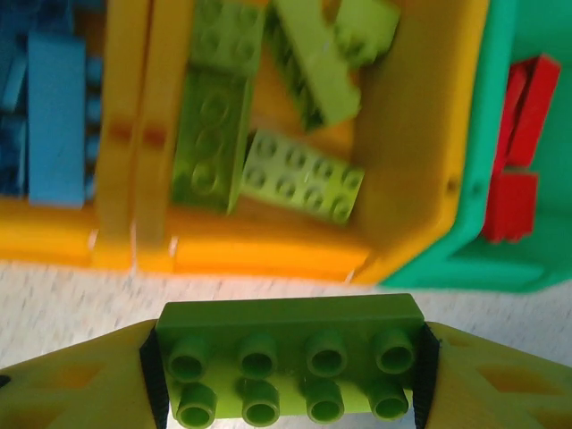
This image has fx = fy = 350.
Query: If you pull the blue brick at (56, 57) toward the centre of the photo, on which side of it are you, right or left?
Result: Right.
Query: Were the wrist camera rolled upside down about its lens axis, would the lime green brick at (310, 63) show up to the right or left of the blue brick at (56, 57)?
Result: Left.
